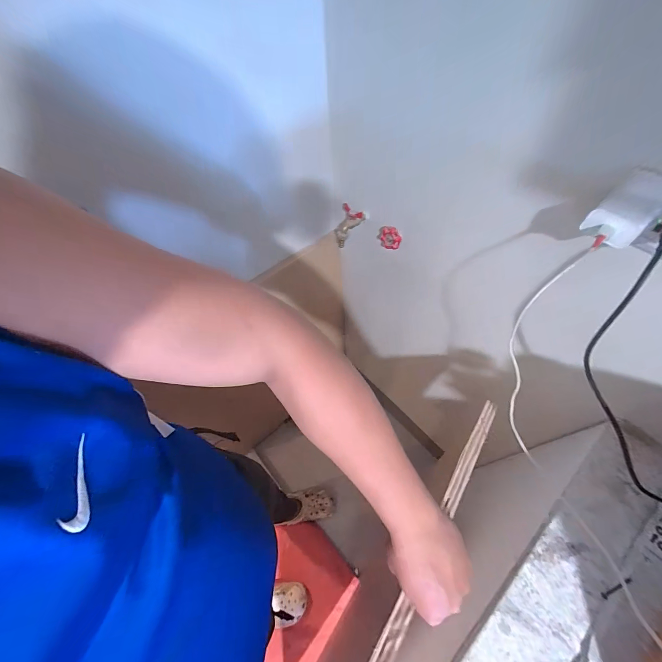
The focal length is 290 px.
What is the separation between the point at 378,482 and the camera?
0.294 m

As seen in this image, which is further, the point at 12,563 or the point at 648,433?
the point at 648,433

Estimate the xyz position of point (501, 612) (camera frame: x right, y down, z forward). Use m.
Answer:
(0.221, 0.365, 0.381)

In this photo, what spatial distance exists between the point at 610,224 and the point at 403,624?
0.491 metres

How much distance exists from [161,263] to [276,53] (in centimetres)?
29.1

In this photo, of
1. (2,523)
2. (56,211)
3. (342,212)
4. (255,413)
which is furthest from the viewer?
(255,413)

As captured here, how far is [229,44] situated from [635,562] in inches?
31.91

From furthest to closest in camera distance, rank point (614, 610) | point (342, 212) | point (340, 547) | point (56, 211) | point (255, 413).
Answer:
1. point (255, 413)
2. point (340, 547)
3. point (342, 212)
4. point (614, 610)
5. point (56, 211)

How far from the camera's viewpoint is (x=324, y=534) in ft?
3.860

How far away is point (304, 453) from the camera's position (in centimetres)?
138.7

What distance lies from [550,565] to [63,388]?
1.903 feet

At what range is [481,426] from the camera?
1.619ft

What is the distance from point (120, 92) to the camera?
17.55 inches

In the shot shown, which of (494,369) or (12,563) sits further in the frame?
(494,369)

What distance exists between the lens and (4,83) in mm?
418

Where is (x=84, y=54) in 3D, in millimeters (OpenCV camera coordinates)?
(-324, -364, 388)

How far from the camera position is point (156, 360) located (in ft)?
0.657

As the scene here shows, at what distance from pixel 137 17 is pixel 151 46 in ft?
0.136

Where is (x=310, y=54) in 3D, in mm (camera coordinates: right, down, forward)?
(-24, -319, 339)

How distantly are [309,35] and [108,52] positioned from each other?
291mm

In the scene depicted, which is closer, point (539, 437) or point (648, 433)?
point (648, 433)

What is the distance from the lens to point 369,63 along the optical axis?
38.3cm

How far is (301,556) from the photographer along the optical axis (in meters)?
1.145
